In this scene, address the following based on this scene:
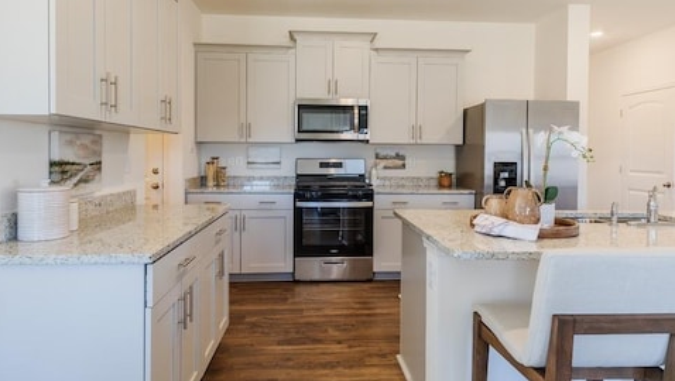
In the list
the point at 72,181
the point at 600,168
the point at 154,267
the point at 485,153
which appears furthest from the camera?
the point at 600,168

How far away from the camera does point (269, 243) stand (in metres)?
4.45

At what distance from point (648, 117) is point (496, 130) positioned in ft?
7.74

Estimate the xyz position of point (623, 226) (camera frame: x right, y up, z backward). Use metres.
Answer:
(1.34, -0.17, -2.22)

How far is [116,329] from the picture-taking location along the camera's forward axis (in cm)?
159

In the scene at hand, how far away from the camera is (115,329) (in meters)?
1.59

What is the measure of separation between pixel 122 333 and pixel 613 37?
590cm

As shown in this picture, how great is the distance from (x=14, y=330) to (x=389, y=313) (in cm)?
249

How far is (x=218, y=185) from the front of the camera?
4.72 meters

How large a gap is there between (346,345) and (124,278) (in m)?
1.72

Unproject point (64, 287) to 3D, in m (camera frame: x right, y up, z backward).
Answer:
(-0.89, -0.31, -1.58)

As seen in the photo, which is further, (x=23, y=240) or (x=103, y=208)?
(x=103, y=208)

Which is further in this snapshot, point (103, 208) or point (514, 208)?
point (103, 208)

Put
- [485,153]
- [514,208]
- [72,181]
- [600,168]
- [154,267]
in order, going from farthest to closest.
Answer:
[600,168]
[485,153]
[72,181]
[514,208]
[154,267]

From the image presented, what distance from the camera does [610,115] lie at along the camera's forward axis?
597 centimetres

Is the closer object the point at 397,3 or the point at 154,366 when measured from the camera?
the point at 154,366

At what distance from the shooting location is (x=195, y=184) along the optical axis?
4.58 meters

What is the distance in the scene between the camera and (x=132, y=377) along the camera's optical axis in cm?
160

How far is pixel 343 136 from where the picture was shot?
456cm

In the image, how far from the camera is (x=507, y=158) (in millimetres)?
4232

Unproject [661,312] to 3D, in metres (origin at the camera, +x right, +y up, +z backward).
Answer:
(0.87, -0.33, -1.28)

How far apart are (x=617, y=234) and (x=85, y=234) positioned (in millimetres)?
2190

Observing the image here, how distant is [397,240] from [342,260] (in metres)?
0.55
